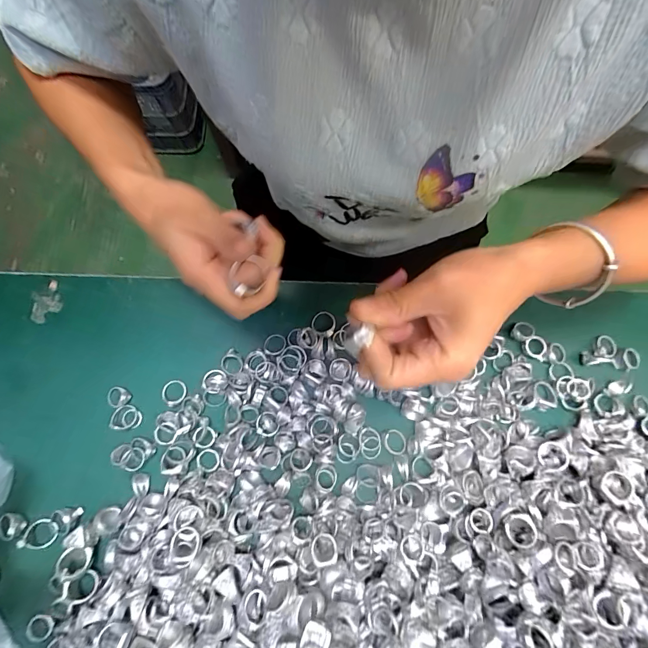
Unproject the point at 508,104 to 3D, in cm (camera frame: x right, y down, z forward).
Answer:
(10.1, -12.0, 19.0)

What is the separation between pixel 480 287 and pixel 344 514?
26.3 cm

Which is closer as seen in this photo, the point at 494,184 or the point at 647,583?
the point at 494,184

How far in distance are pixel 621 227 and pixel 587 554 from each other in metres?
0.263

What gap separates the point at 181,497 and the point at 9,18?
399mm

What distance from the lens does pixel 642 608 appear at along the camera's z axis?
270mm

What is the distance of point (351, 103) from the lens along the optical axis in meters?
0.209

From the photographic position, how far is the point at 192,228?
8.78 inches

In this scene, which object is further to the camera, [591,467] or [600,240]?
[591,467]

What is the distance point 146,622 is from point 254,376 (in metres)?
0.216

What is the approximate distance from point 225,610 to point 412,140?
14.95 inches

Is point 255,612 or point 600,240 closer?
point 600,240

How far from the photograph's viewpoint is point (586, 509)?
1.028 feet

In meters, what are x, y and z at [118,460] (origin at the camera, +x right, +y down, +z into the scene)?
(-0.203, 0.135, 0.344)

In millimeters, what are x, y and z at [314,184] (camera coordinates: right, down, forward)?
(-7, -99, 248)

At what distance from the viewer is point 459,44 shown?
180 millimetres

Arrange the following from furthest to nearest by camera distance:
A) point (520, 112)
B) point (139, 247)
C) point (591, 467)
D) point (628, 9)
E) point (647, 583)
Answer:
point (139, 247)
point (591, 467)
point (647, 583)
point (520, 112)
point (628, 9)

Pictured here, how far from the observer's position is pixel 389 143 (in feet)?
0.723

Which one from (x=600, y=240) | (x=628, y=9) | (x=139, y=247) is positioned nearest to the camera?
(x=628, y=9)

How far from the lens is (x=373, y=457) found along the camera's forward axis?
1.166 ft

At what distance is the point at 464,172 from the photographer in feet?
0.725

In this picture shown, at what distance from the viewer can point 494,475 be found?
336 mm

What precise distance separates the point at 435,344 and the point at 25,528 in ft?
1.383
